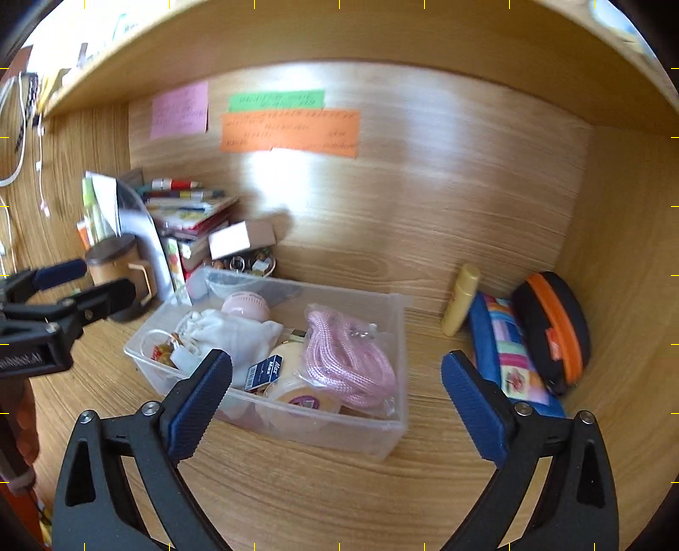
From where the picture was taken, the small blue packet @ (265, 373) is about 20.7 cm away.
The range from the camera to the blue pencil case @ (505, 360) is 22.4 cm.
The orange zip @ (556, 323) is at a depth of 19.9 cm.
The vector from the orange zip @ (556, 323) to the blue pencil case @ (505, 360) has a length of 7.0 cm.
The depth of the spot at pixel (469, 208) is 30.0 cm.
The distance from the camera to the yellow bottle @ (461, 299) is 31.2 cm.
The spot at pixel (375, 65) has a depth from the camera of 23.4 cm.
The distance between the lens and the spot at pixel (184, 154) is 35.5 cm.
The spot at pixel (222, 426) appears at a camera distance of 21.4 cm.
